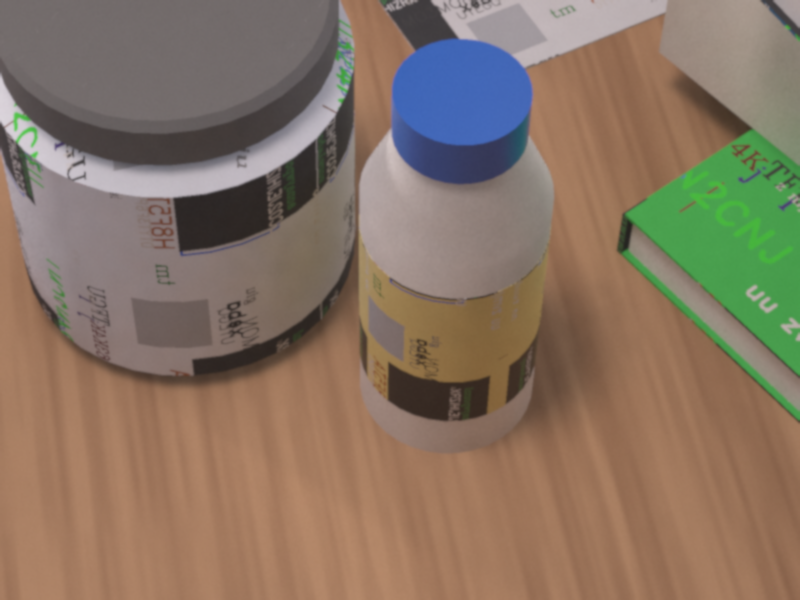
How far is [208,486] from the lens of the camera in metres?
0.526

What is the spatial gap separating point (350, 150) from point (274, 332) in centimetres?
5.0

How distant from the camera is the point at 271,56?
1.567 feet

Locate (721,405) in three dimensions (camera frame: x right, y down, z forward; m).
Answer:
(0.081, 0.027, 0.542)

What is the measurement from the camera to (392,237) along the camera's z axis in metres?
0.472

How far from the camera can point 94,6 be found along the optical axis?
48.6 centimetres

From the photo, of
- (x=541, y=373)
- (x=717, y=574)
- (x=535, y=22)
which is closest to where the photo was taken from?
(x=717, y=574)

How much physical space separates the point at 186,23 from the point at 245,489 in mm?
117

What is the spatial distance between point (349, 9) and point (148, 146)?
16.3 centimetres

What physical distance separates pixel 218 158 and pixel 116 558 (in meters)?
0.104

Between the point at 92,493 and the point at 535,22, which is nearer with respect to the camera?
the point at 92,493

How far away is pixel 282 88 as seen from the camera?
474mm

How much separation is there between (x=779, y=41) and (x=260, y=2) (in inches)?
5.49

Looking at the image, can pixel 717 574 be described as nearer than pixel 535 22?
Yes

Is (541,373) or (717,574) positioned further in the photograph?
(541,373)

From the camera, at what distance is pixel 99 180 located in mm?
480

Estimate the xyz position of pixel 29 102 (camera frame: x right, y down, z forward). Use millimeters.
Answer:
(-82, -44, 477)

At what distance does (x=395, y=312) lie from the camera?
491 mm

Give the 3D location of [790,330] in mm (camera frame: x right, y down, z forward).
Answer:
(98, 8, 535)

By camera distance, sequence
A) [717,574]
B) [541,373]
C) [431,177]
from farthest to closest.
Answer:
1. [541,373]
2. [717,574]
3. [431,177]

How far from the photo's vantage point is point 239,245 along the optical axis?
49.9cm

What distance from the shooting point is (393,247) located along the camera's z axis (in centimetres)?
47.3

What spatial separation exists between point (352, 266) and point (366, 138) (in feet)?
0.145
